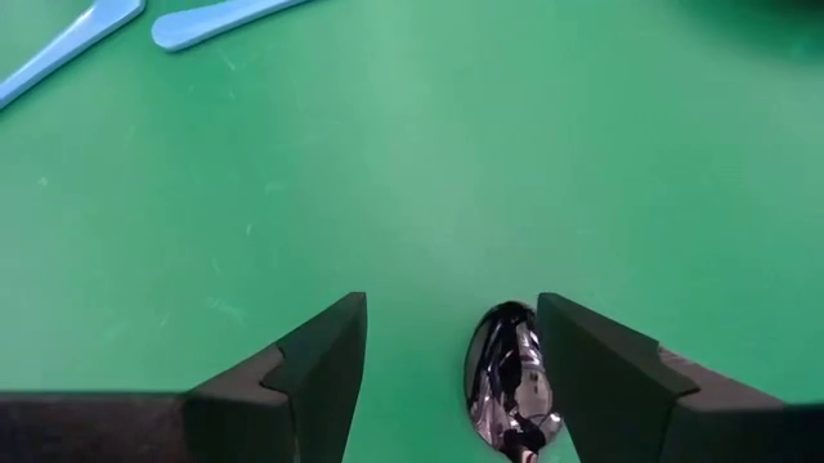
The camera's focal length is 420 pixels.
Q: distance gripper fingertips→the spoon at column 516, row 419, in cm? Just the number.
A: 7.4
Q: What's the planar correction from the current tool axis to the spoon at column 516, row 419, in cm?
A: right: 2.8, then down: 6.4
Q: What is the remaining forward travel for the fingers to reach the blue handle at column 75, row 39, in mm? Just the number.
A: 151
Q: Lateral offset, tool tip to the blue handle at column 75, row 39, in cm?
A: left: 19.5
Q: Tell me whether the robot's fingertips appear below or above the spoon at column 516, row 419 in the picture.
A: above
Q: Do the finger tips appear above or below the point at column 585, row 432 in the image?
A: above
